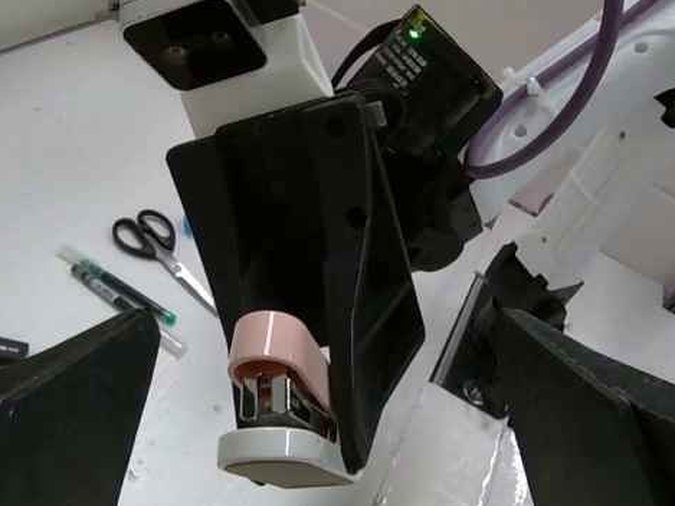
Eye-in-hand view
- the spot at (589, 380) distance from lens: 93 millimeters
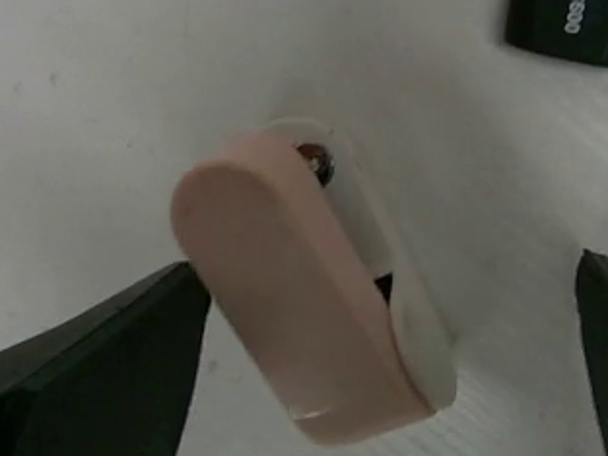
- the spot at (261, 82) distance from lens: 162 millimeters
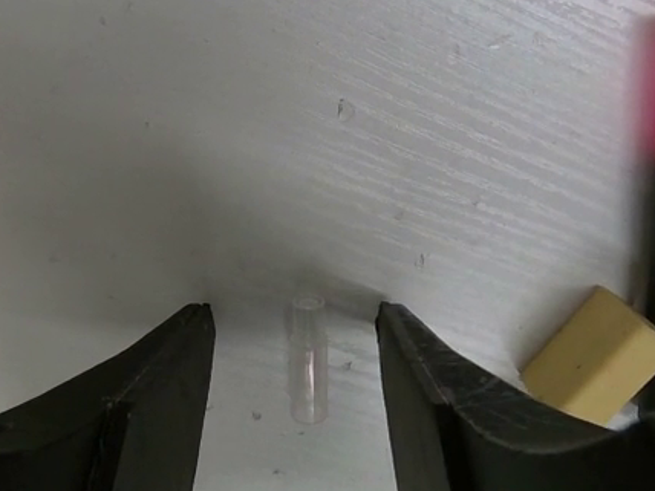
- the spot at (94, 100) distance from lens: 129 millimeters
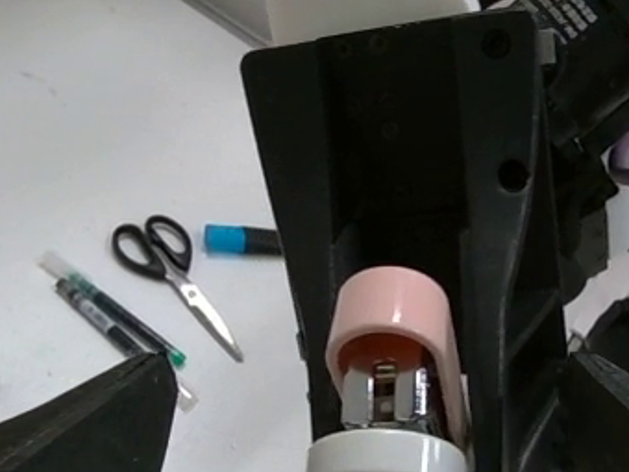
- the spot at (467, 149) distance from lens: 171 millimeters
